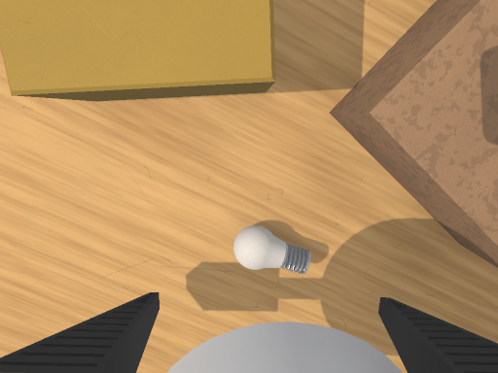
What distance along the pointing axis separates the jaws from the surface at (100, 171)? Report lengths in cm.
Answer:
1.7 cm.
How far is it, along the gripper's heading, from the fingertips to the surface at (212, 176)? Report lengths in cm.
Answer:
1.7 cm.
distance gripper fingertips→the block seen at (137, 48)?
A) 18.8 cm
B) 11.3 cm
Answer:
B)
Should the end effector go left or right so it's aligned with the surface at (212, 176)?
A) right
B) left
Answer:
B)
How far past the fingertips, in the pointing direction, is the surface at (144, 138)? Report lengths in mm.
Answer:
17 mm.
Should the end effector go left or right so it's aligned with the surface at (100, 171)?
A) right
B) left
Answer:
B)
